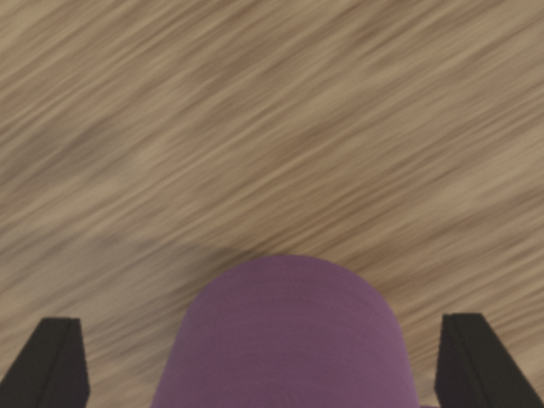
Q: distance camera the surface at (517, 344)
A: 20.8cm
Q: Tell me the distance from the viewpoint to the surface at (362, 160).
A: 19.6cm
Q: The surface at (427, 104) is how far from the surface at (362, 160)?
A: 2.1cm
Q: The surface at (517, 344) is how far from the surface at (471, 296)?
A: 1.9cm
